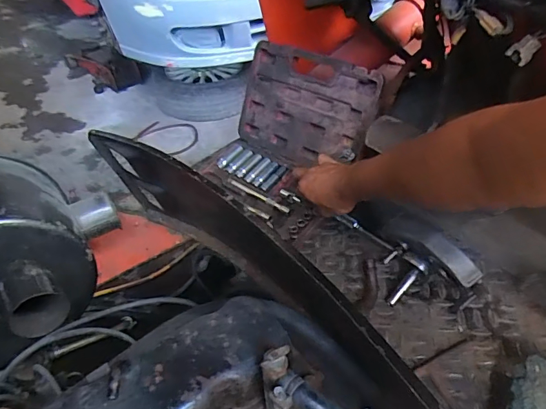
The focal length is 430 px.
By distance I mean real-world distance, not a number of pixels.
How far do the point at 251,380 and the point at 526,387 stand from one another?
0.955 ft

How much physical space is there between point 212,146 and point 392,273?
174.6cm

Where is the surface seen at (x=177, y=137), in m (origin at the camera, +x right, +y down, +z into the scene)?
(-0.524, -0.365, 2.369)

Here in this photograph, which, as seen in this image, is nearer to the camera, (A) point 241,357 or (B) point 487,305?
(A) point 241,357

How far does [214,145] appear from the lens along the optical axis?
7.504 ft

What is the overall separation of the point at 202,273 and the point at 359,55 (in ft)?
1.790

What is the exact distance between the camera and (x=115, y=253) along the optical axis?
761 mm

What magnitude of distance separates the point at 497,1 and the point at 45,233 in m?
0.544

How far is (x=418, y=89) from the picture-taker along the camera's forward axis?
0.838 metres

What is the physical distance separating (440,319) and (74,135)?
2334 millimetres

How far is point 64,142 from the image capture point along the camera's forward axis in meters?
2.383

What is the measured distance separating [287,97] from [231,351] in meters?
0.530

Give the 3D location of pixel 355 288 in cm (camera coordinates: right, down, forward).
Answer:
(12.5, 12.6, 65.0)

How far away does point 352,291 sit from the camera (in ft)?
2.115

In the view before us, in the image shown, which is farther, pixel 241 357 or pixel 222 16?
pixel 222 16

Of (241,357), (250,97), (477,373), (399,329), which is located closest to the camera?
(241,357)

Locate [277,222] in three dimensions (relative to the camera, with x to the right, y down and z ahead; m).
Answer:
(0.008, 0.032, 0.750)

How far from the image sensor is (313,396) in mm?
385

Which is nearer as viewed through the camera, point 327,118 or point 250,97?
point 327,118

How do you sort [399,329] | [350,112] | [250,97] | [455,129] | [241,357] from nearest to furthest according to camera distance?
[455,129]
[241,357]
[399,329]
[350,112]
[250,97]

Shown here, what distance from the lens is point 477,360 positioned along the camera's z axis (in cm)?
55.3

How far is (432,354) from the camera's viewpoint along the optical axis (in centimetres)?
56.7

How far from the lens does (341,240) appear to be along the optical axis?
72.3 cm
